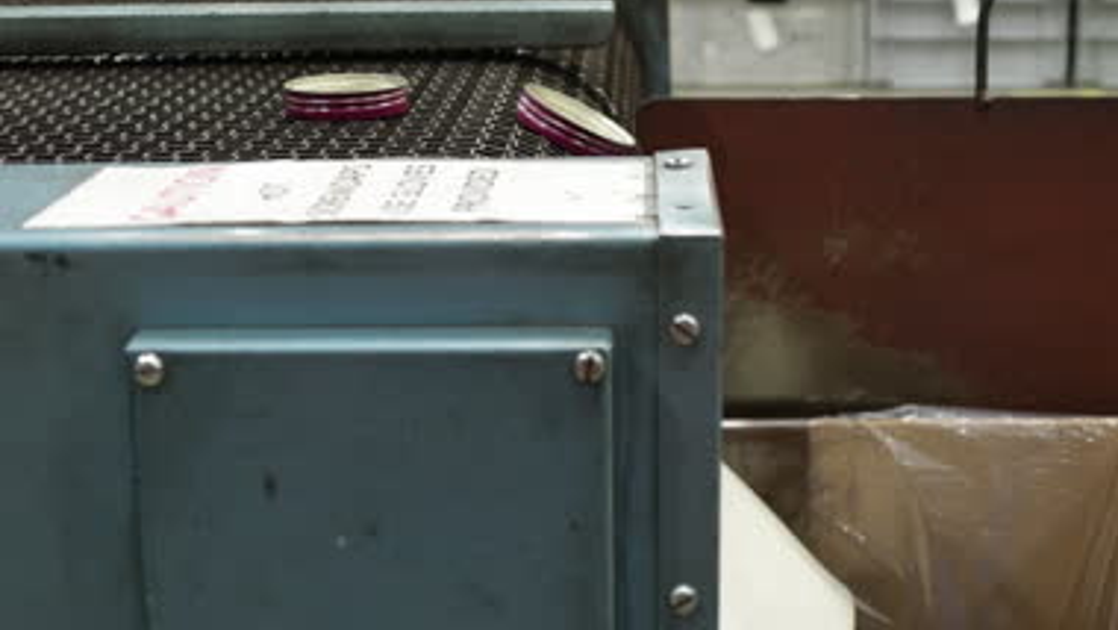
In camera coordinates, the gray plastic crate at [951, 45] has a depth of 4.85 m.
